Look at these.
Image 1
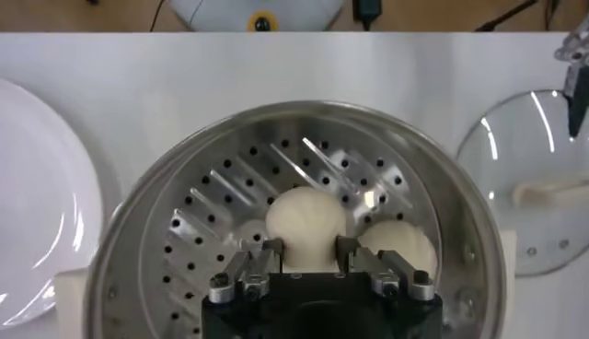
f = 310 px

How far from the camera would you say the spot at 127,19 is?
1073 millimetres
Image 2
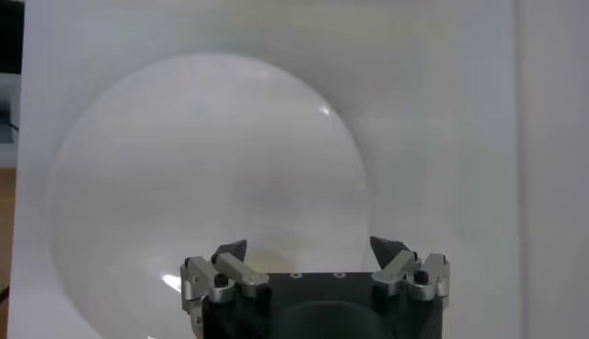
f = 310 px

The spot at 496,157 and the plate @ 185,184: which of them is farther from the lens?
The spot at 496,157
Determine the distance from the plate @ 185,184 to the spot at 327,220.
157 millimetres
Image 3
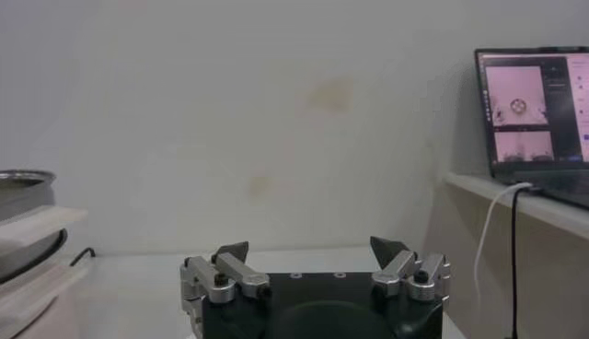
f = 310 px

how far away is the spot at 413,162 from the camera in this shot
654 millimetres
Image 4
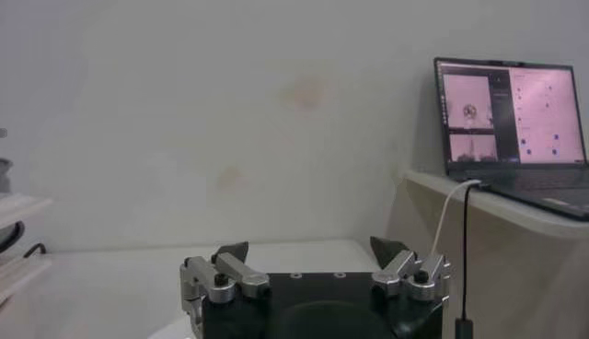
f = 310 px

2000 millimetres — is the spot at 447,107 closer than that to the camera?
Yes
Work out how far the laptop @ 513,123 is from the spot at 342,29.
439 millimetres
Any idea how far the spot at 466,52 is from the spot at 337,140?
363 millimetres
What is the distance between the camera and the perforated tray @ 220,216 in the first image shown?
267 millimetres
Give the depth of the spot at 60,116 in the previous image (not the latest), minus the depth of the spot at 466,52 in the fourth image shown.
-123 millimetres
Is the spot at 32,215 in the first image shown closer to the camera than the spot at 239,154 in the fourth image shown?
Yes
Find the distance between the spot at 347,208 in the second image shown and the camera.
343 millimetres
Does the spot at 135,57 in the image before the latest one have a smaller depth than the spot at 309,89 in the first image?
No
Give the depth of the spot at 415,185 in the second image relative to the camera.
372 millimetres
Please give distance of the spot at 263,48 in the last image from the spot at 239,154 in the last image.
214 millimetres
